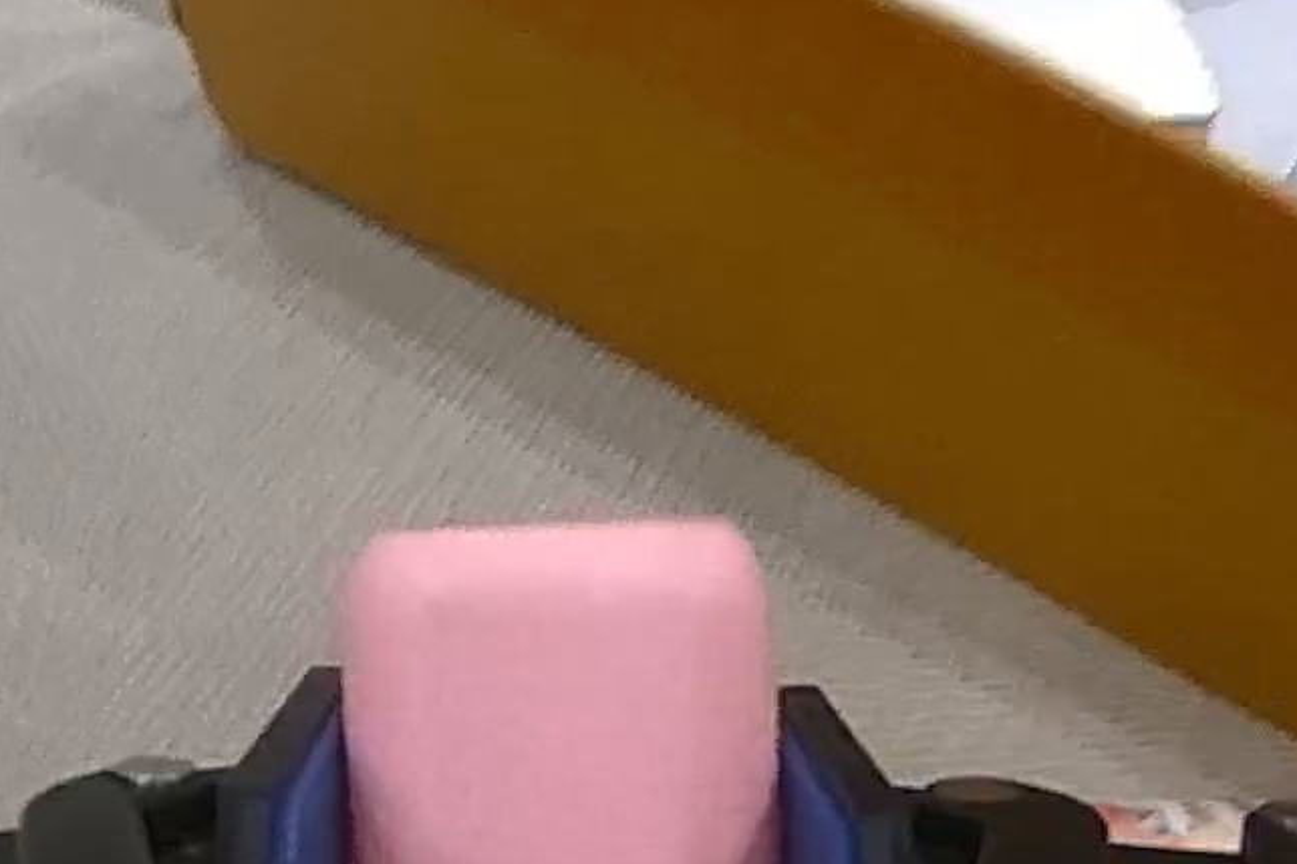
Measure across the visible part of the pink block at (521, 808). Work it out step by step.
Real size ~ 3.6 cm
Edge pixels: (352, 815), (776, 798)
Apparent size = sqrt((776 - 352)**2 + (815 - 798)**2) = 424 px
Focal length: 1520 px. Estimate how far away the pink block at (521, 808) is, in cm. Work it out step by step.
Depth = focal length * real size / apparent size = 1520 * 3.6 / 424 = 12.9 cm
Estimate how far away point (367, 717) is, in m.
0.126
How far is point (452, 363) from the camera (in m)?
0.267
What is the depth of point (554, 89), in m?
0.225
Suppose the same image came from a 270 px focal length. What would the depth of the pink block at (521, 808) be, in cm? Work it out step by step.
Depth = focal length * real size / apparent size = 270 * 3.6 / 424 = 2.3 cm
